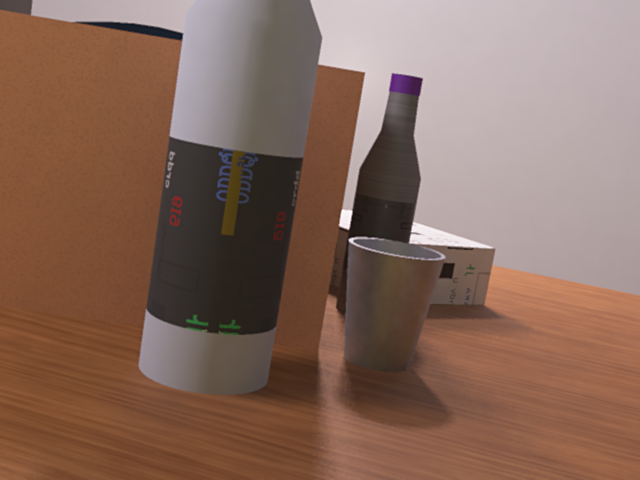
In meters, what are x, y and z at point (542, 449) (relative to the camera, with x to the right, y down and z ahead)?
(0.141, 0.133, 0.531)

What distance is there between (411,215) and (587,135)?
353.7 centimetres

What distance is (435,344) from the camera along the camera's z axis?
0.745 meters

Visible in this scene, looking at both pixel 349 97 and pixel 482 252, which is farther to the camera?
pixel 482 252

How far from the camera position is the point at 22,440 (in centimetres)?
42.4

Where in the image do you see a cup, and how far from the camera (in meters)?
(387, 301), 0.624 meters

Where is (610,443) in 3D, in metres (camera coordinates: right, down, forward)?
(0.195, 0.137, 0.563)

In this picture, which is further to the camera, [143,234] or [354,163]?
[354,163]

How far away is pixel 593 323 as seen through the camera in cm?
95.3

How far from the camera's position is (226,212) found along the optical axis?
1.681 ft

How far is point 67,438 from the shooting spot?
0.434 m

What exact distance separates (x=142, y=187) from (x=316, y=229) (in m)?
0.136

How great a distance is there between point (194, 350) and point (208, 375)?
0.060 ft

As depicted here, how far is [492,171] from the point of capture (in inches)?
162.45

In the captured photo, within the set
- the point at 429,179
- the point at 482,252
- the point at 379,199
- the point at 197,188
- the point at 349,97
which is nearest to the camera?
the point at 197,188

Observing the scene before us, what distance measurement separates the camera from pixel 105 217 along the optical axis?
0.638 meters

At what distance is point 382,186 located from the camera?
0.776 metres

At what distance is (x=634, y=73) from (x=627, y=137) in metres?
0.306
